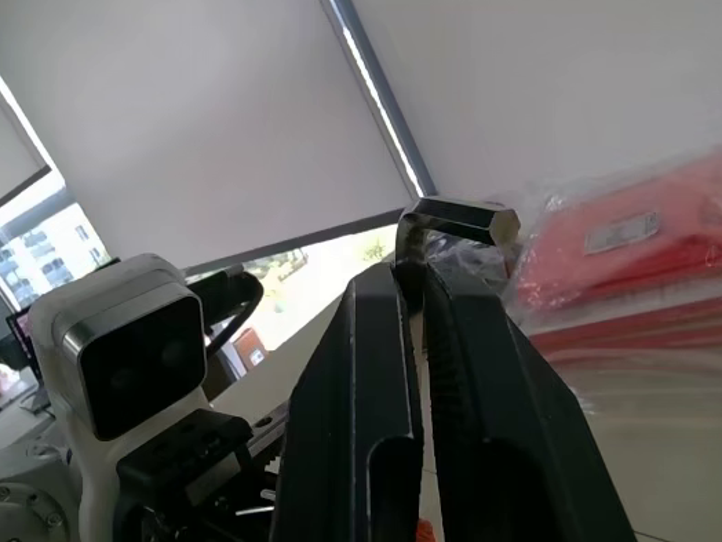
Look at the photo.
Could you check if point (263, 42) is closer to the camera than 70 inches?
Yes

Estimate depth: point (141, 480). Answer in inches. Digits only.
6.6

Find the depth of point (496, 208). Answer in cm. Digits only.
9.1

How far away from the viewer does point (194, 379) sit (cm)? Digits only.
19.2

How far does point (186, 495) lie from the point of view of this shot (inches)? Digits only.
6.6

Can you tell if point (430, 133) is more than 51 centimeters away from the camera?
Yes

